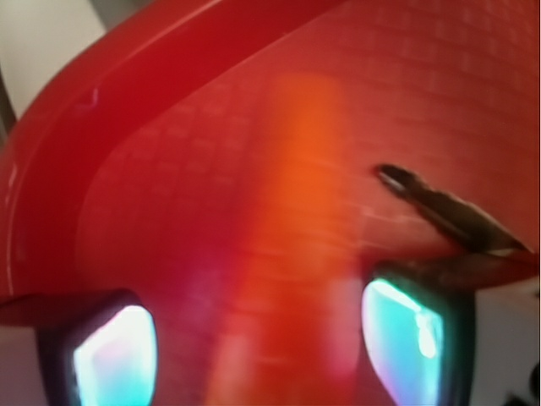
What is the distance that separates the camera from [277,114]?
77 mm

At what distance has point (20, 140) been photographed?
0.205ft
